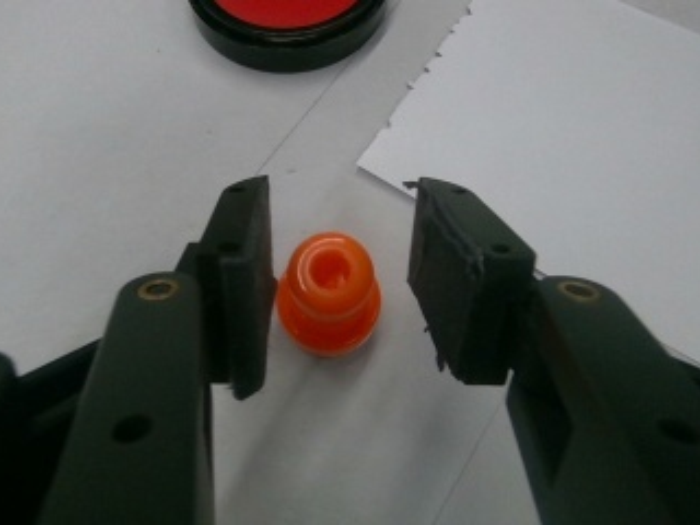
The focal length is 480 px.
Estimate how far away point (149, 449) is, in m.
0.046
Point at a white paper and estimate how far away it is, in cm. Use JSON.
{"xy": [602, 143], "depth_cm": 14.3}
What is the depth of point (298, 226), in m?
0.135
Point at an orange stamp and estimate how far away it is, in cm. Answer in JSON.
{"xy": [331, 294], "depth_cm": 9.7}
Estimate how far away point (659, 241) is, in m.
0.133
